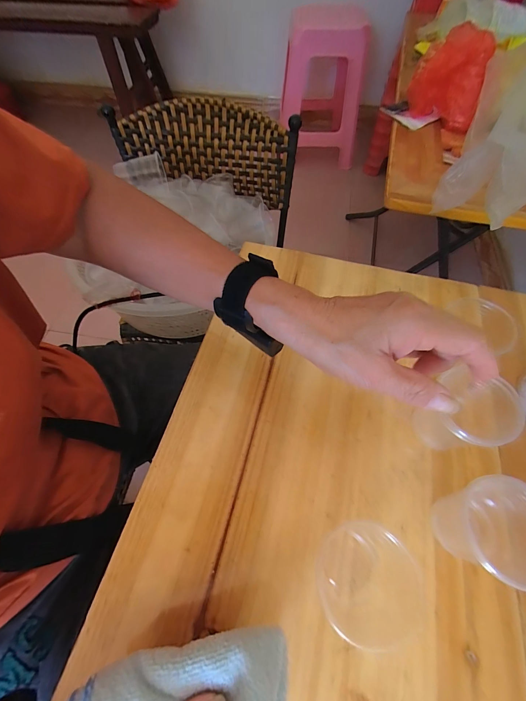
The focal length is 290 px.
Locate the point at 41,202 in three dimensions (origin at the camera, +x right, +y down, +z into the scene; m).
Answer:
(-0.152, -0.102, 0.200)

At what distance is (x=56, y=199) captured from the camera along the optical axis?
0.673 ft

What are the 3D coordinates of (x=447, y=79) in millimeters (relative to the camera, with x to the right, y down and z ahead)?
(314, -461, 488)

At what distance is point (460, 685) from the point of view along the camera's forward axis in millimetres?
205

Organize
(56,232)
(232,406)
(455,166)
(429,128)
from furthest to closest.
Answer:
(429,128), (455,166), (232,406), (56,232)

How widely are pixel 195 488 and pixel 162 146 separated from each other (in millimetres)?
640

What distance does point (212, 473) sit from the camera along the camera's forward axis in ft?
0.900

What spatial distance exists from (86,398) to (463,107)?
2.428ft

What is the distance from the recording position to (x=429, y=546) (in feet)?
0.802

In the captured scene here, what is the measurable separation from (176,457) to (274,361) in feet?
0.455

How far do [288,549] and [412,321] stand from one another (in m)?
0.207

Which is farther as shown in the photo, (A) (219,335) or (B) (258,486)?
(A) (219,335)

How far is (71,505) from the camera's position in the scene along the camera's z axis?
0.290 m

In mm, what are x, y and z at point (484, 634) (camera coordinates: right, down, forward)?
(164, 210, 216)

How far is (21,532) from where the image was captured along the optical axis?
25.5cm

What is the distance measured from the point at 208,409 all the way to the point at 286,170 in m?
0.511

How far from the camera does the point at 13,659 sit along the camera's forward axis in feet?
0.913

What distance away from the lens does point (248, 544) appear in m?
0.246

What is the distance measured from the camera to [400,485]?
0.270 metres

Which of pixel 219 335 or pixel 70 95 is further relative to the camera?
pixel 70 95

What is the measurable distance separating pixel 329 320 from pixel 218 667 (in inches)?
8.17

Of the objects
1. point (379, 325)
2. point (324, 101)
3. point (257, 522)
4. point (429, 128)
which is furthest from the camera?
point (324, 101)

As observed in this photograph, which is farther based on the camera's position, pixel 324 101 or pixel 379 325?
pixel 324 101
